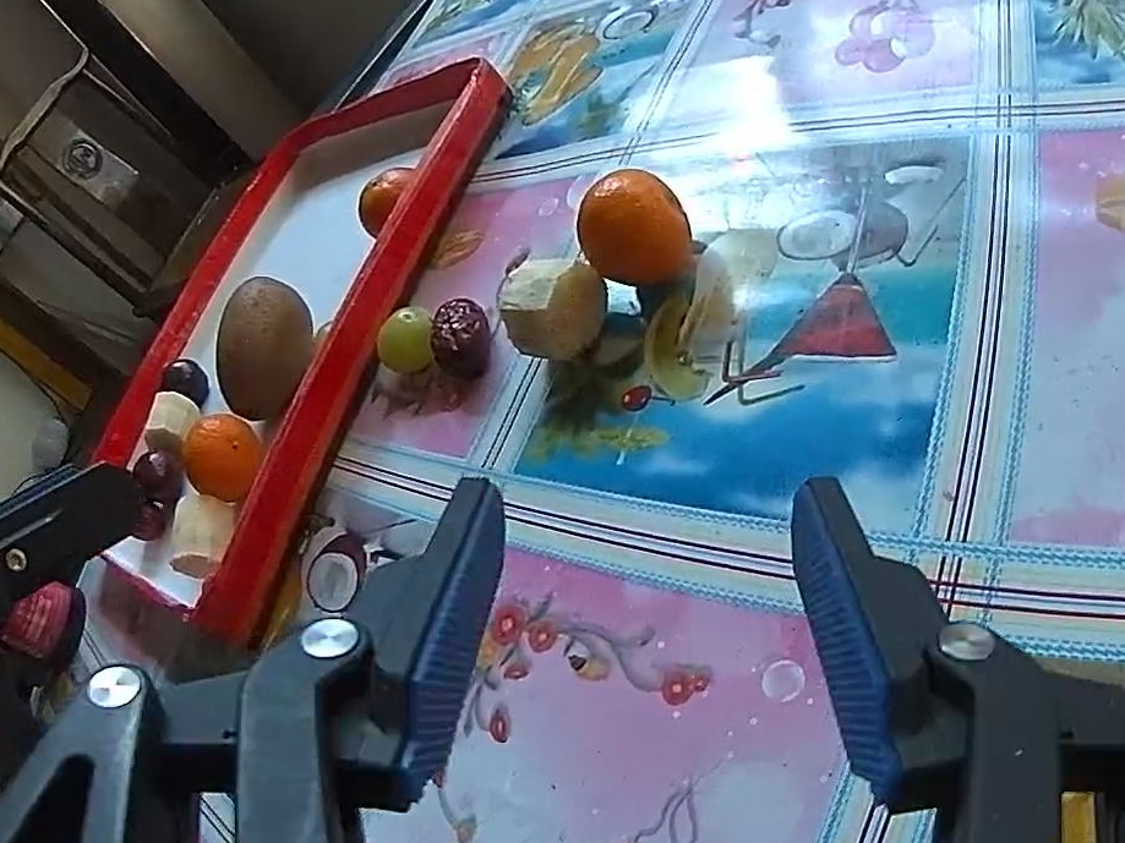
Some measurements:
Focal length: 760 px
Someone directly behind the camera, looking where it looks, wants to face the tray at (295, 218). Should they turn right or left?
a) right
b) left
b

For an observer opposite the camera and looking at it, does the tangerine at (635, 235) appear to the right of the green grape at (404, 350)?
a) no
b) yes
a

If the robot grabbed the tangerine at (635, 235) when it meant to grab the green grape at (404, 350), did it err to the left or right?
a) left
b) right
b

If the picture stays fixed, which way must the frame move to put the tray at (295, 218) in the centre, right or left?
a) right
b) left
b

